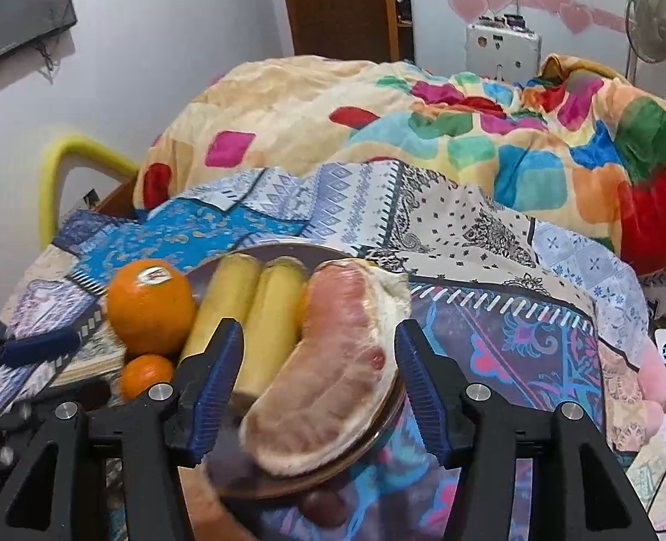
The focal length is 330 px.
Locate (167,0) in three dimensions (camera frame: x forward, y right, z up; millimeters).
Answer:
(1126, -826, 1351)

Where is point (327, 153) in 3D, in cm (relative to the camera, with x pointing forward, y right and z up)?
(50.2, -0.8, 18.1)

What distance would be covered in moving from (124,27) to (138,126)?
0.49 metres

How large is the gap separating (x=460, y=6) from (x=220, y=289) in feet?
6.43

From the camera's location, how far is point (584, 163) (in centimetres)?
41.1

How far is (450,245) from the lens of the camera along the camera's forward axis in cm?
32.4

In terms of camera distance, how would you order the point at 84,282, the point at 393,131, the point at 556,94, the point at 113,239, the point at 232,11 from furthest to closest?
the point at 232,11
the point at 556,94
the point at 393,131
the point at 113,239
the point at 84,282

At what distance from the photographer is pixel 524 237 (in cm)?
37.1

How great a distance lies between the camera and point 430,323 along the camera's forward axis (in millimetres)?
224

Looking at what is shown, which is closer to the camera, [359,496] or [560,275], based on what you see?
[359,496]

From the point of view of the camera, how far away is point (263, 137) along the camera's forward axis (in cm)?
54.4

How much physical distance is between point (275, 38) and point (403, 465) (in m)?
2.84

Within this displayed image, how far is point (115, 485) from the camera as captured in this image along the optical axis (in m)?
0.15

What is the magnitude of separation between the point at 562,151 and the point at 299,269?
1.646 ft

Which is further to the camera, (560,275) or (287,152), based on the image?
(287,152)

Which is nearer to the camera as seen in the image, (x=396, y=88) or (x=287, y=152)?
(x=287, y=152)

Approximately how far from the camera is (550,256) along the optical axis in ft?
1.19

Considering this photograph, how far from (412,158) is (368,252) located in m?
0.21

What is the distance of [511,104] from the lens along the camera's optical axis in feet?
2.36

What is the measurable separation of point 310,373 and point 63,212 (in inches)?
52.89

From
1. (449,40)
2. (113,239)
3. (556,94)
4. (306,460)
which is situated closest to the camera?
(306,460)

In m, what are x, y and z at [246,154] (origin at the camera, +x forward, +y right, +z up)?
(0.526, -0.144, 0.193)

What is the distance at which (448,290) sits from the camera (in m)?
0.24
